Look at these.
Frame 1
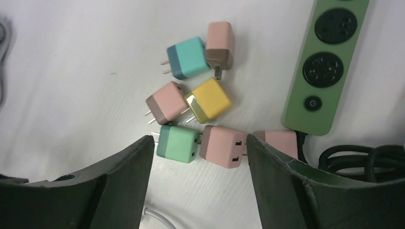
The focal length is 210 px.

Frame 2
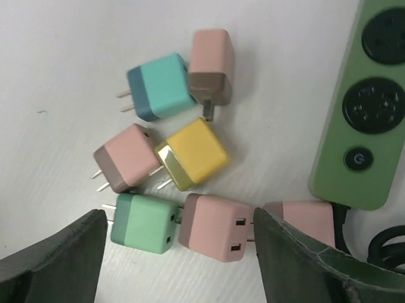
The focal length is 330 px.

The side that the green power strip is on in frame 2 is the right.
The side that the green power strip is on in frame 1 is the right.
